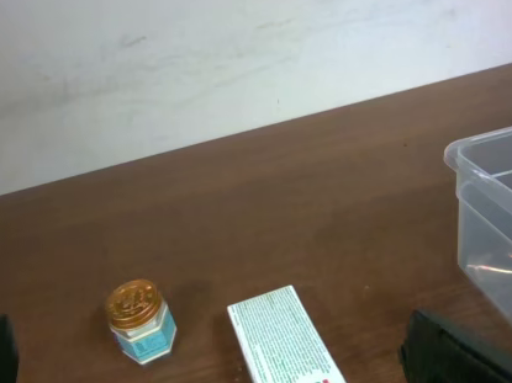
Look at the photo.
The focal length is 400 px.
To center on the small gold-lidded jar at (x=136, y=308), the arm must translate left.
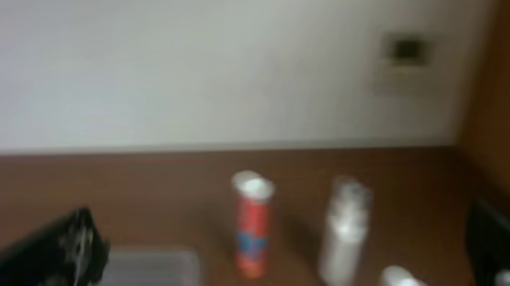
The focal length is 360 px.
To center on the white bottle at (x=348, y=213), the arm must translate right.
